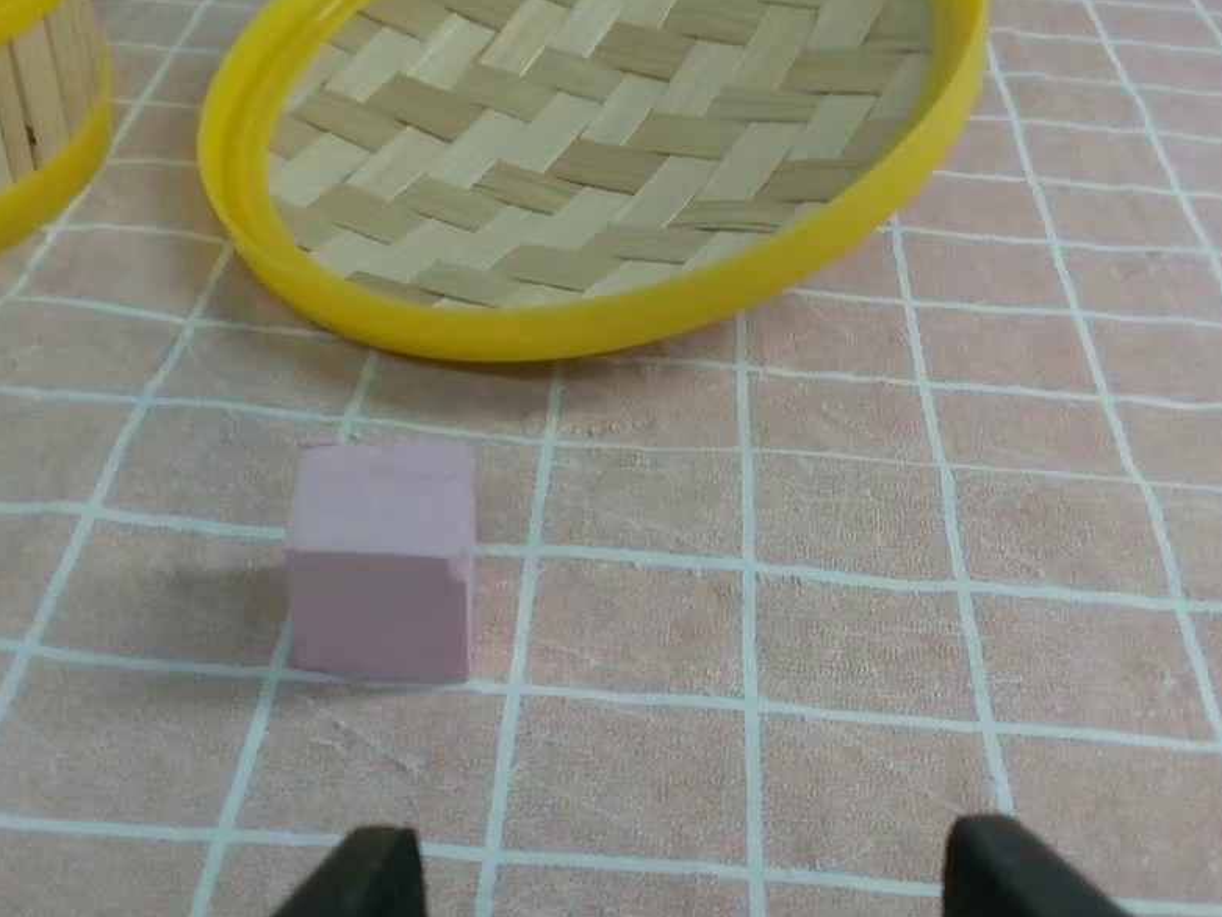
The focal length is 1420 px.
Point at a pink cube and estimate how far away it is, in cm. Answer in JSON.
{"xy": [382, 507], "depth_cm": 27.2}
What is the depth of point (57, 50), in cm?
39.4
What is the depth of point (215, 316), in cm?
37.5
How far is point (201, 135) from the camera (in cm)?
40.9
